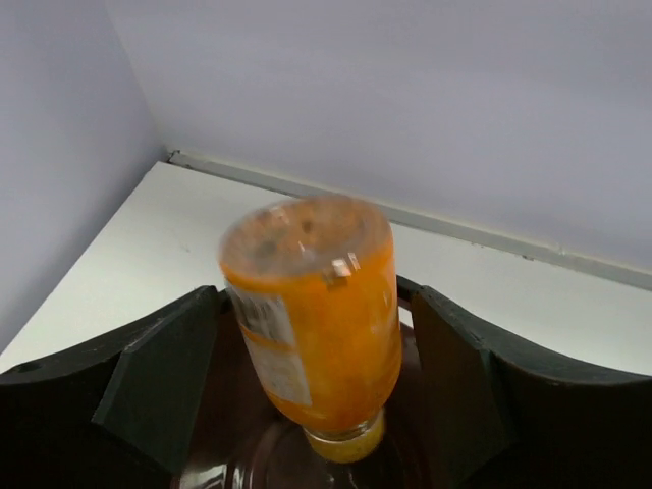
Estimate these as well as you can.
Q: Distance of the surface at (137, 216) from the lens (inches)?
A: roughly 22.2 inches
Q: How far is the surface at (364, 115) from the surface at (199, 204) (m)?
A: roughly 0.268 metres
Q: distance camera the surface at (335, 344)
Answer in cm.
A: roughly 12.8 centimetres
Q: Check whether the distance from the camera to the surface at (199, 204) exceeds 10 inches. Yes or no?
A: yes
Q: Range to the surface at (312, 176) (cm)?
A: roughly 59.9 centimetres
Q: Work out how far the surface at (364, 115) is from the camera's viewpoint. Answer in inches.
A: roughly 19.1 inches
